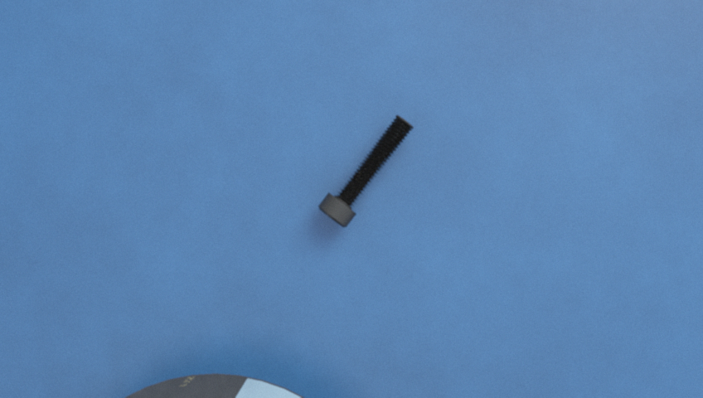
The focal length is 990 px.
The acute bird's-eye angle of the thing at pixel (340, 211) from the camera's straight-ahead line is 37 deg.
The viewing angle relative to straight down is 1 deg.
